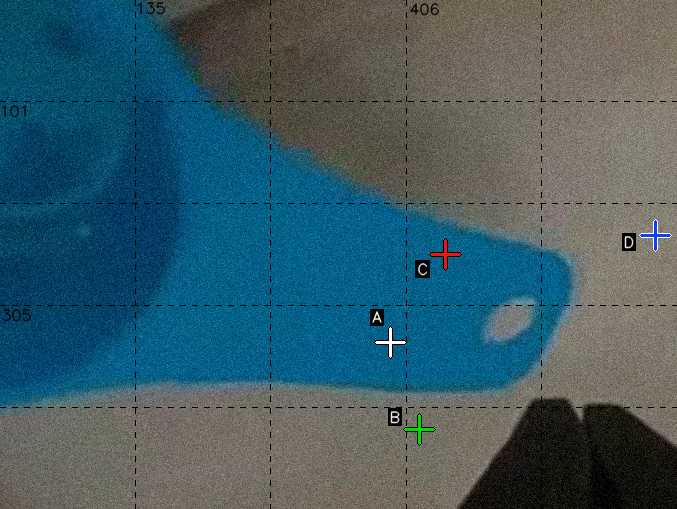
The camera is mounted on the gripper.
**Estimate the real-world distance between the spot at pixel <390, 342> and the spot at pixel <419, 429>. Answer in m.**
Approximately 0.057 m.

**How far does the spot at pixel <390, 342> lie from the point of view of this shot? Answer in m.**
Approximately 0.176 m.

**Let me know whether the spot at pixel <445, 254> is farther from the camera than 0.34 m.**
No.

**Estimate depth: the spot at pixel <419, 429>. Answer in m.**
Approximately 0.227 m.

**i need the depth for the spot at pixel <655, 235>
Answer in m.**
Approximately 0.208 m.

